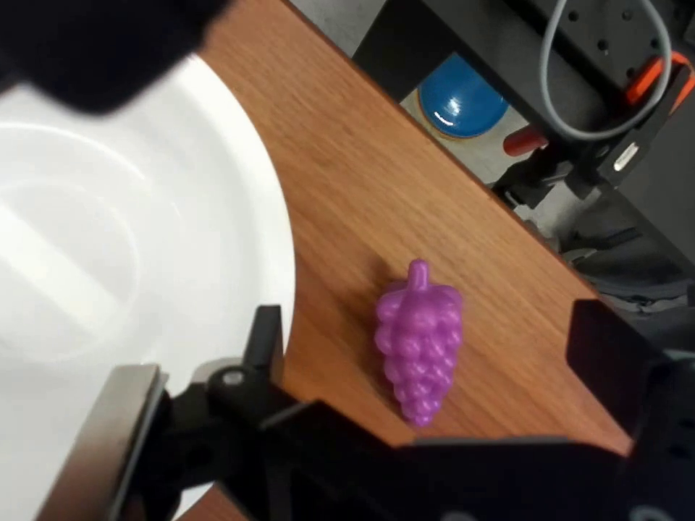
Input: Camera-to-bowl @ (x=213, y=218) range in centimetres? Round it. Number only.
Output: 21
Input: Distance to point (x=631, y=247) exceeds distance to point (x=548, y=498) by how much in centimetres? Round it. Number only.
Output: 91
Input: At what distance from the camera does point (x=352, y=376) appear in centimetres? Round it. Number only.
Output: 27
